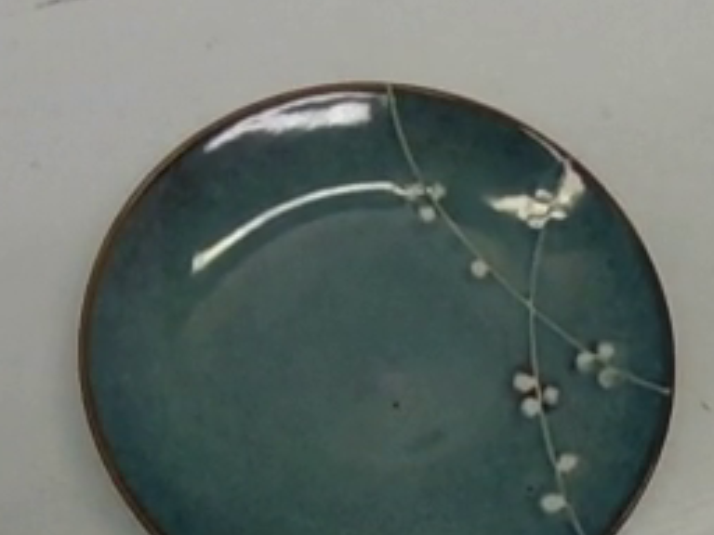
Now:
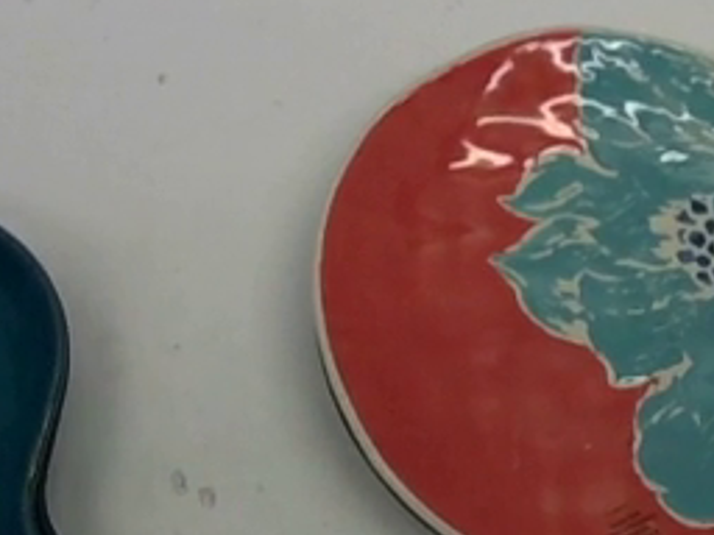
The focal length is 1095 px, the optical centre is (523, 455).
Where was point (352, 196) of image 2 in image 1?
[111, 260]
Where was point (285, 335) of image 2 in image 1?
[67, 406]
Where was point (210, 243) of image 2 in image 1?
out of view
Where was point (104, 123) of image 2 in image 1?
out of view
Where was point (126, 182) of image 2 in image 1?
out of view
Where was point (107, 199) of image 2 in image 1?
out of view
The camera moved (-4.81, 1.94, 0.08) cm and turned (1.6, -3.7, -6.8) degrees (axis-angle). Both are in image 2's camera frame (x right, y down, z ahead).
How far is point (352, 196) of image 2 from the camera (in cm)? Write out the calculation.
In image 1: (111, 260)
Lens distortion: small
Corrected for the turn = (111, 260) rotated by (-1.6, 3.7, 6.8) degrees = (215, 253)
Shift in x = 215 - 352 = -137 px
Pixels from centre = 215 - 523 = -308 px
Depth = (focal length * move right - pixels from centre * move ahead) / shift = (1095 * (-4.81) - (-308) * 0.08) / (-137) = (-5266.95 - (-24.64)) / (-137) = -5242.31 / (-137) = 38.3 cm
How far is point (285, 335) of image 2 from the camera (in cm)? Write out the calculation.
In image 1: (67, 406)
Lens distortion: small
Corrected for the turn = (67, 406) rotated by (-1.6, 3.7, 6.8) degrees = (155, 389)
Shift in x = 155 - 285 = -130 px
Pixels from centre = 155 - 523 = -368 px
Depth = (focal length * move right - pixels from centre * move ahead) / shift = (1095 * (-4.81) - (-368) * 0.08) / (-130) = (-5266.95 - (-29.44)) / (-130) = -5237.51 / (-130) = 40.3 cm
